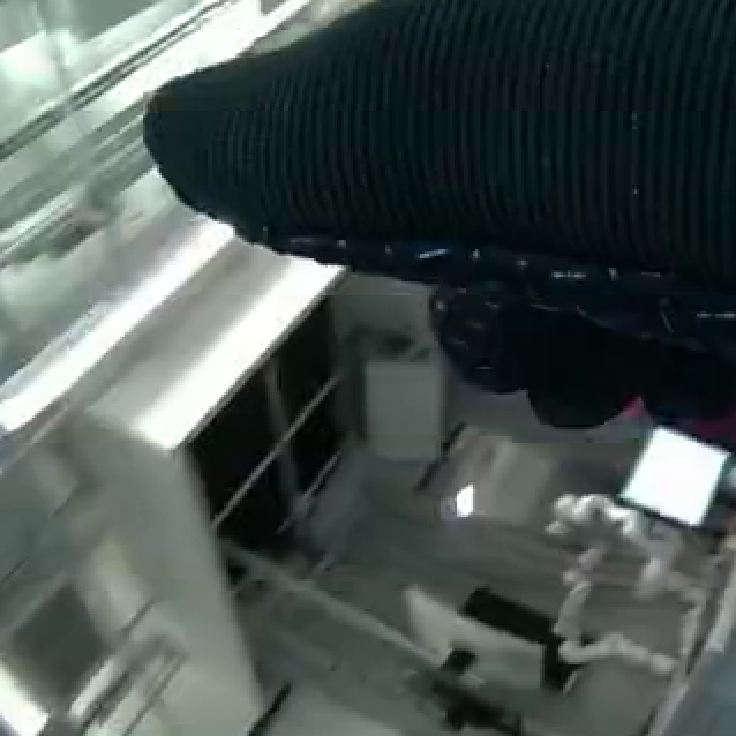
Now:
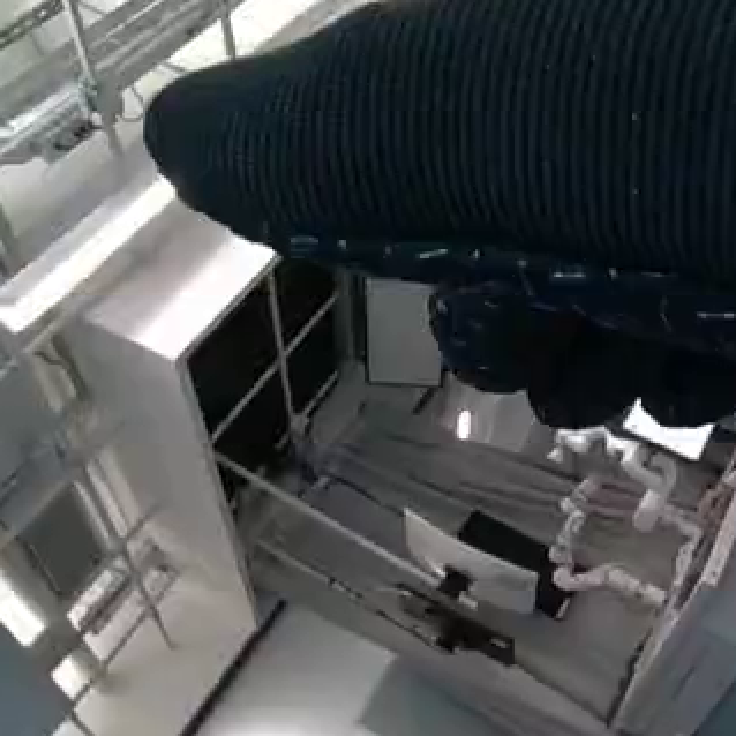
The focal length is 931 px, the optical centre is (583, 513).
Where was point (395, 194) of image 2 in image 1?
on the gripper
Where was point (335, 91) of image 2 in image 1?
on the gripper
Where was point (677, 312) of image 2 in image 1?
on the gripper
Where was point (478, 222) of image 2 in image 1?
on the gripper
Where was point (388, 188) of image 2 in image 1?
on the gripper
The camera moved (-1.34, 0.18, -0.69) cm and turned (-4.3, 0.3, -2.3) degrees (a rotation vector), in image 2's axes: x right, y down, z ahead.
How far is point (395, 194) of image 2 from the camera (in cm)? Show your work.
In image 1: it moves with the camera, so can't triangulate
Depth ~ 7.9 cm
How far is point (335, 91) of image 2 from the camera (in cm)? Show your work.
In image 1: it moves with the camera, so can't triangulate
Depth ~ 7.8 cm
